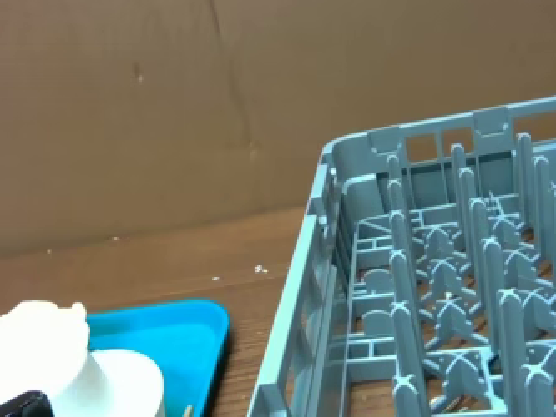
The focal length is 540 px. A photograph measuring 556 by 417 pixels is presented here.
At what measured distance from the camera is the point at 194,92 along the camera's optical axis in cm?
60.6

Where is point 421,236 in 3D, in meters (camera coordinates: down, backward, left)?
(0.025, -0.484, -0.131)

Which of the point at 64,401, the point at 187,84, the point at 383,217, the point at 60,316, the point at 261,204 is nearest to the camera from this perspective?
the point at 64,401

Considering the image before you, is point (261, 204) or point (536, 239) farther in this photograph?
point (261, 204)

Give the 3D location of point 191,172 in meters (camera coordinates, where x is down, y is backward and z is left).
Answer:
(-0.042, -0.653, 0.101)

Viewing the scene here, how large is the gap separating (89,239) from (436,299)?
0.482 meters

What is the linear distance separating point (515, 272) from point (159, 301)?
1.066ft

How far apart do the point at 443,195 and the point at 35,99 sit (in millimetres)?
469

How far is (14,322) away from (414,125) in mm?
350

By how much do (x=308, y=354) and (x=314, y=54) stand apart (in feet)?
1.227

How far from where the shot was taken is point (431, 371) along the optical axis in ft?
1.101

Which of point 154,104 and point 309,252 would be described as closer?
point 309,252

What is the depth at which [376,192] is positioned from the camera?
50.5 centimetres

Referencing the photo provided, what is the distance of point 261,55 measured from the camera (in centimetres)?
57.6

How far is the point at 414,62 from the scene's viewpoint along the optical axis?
0.554 metres

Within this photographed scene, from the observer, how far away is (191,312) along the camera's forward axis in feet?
1.540

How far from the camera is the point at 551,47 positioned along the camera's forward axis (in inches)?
20.66

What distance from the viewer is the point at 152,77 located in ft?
1.990

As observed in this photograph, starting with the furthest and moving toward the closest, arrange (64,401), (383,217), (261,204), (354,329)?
1. (261,204)
2. (383,217)
3. (354,329)
4. (64,401)

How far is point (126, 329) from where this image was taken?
19.18 inches

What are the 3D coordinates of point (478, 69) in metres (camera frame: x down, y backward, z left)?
(-0.143, -0.546, -0.206)

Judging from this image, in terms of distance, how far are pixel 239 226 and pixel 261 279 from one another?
5.58 inches

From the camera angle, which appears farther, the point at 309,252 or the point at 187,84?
the point at 187,84
